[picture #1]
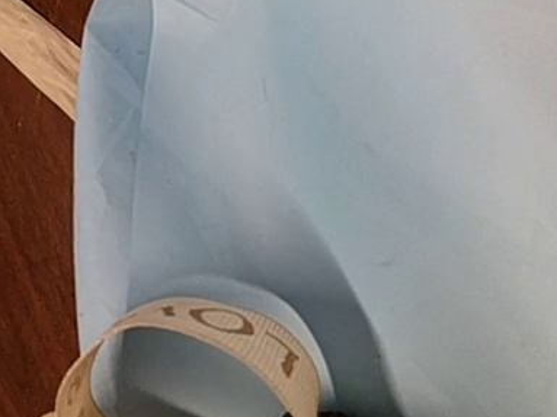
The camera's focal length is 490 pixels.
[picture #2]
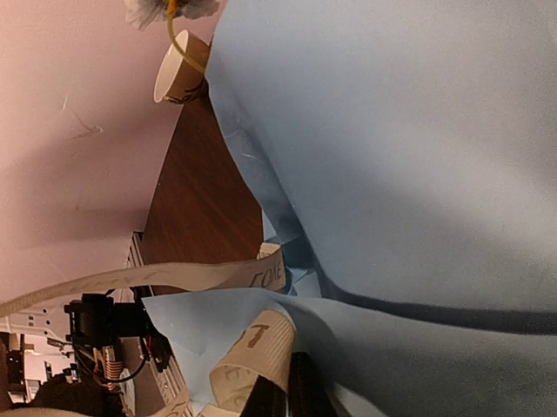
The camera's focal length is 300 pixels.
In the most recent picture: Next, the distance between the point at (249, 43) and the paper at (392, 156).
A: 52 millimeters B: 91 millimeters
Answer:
A
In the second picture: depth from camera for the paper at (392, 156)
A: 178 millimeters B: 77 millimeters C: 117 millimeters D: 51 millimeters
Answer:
D
